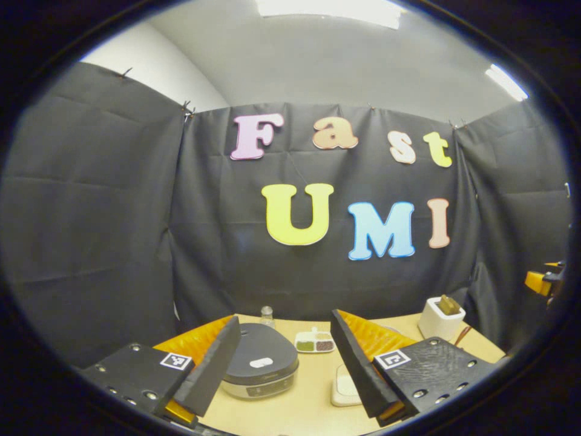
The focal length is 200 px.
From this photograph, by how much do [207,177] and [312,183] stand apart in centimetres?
57.6

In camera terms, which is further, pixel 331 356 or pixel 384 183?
pixel 384 183

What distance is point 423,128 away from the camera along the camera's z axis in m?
0.94

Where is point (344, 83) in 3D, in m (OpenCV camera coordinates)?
(0.780, -2.189, 2.029)

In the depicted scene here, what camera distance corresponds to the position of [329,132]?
0.96m

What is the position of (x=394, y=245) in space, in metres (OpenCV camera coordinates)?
(0.540, 0.159, 0.891)

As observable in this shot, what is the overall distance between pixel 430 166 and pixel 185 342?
1.31m

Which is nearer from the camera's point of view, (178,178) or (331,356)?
(331,356)

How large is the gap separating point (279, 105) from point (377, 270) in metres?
1.23

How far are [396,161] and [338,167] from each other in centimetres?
36.1

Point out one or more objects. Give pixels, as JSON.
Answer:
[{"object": "low white container", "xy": [344, 387]}, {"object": "dark rice cooker", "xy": [260, 366]}, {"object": "white box", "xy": [440, 318]}]

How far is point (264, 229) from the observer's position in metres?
0.94

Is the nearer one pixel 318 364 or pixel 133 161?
pixel 318 364

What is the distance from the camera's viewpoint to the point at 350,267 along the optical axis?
89.7 centimetres

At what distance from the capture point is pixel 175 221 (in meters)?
0.94

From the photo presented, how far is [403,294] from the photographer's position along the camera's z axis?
85.5 centimetres

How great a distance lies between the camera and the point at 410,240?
885mm

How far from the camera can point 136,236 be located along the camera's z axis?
27.37 inches
